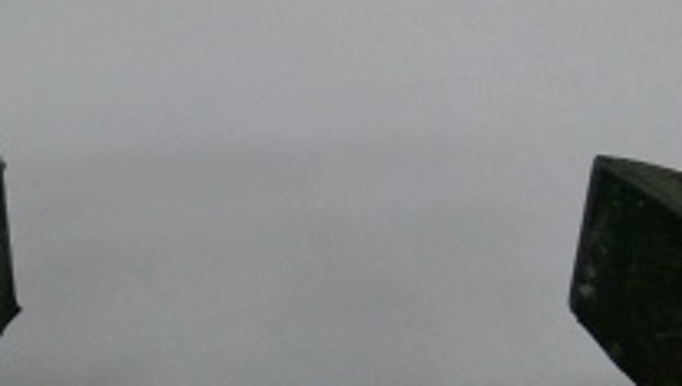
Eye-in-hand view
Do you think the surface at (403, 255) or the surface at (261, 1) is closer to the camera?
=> The surface at (403, 255) is nearer.
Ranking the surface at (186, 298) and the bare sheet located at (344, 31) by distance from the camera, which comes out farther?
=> The bare sheet located at (344, 31) is farther.
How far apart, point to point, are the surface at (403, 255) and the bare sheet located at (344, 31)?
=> Close to 3.2 inches.
